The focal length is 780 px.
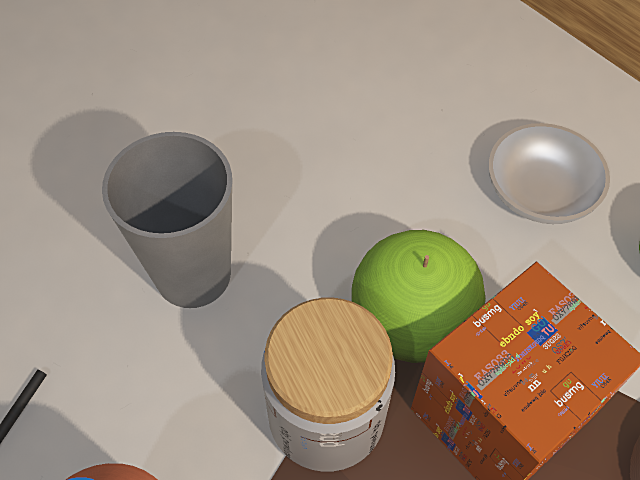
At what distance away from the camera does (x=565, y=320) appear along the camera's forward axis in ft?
1.36

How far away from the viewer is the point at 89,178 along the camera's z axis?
1.890ft

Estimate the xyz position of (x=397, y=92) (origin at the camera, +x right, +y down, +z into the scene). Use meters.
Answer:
(0.061, -0.117, 0.620)

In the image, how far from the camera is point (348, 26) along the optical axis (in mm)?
658

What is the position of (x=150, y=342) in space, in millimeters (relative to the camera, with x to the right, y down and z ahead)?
(-110, 66, 509)

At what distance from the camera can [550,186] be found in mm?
569

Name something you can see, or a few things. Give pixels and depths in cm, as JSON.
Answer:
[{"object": "box", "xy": [521, 377], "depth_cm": 39.7}, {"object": "jar", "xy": [327, 383], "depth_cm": 39.0}]

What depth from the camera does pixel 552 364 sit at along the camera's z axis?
1.316 ft

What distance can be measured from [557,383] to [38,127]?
1.389ft

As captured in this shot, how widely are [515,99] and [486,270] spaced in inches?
6.24

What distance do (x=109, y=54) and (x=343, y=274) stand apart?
0.28 meters

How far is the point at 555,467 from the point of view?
0.47 m

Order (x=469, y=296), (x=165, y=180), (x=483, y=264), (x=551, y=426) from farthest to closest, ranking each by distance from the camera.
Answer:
(x=483, y=264) > (x=165, y=180) > (x=469, y=296) > (x=551, y=426)

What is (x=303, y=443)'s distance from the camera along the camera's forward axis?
16.53 inches

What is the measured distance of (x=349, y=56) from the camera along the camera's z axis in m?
0.64

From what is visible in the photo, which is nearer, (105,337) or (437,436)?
(437,436)

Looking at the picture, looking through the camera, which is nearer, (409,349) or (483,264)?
(409,349)

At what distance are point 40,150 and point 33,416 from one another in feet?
0.68
